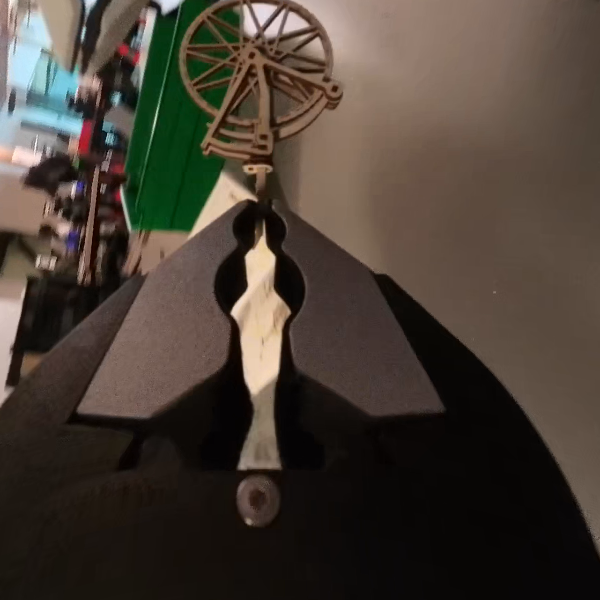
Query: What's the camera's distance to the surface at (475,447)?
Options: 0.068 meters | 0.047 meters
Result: 0.068 meters
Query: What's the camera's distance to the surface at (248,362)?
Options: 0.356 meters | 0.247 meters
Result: 0.356 meters
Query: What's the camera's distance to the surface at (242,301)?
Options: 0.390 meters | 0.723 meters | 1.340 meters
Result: 0.390 meters
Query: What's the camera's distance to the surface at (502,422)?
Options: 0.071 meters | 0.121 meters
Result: 0.071 meters
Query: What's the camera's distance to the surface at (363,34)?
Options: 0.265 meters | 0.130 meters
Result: 0.265 meters
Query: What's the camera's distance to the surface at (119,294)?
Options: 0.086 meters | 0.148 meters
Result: 0.086 meters
